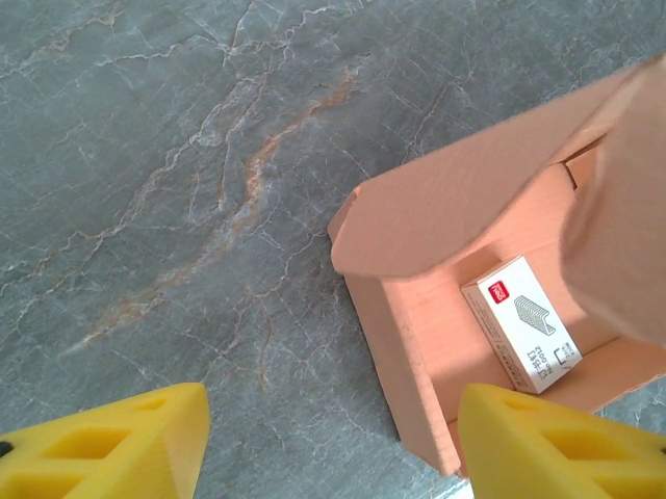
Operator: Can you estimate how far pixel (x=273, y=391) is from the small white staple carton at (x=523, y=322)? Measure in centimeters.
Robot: 11.4 centimeters
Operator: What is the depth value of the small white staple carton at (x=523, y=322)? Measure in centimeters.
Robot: 18.2 centimeters
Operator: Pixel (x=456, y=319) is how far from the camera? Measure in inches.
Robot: 7.6 inches
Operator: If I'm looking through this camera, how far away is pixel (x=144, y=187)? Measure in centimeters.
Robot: 17.0 centimeters
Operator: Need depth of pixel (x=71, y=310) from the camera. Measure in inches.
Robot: 6.1 inches
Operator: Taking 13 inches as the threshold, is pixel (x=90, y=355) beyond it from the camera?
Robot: no
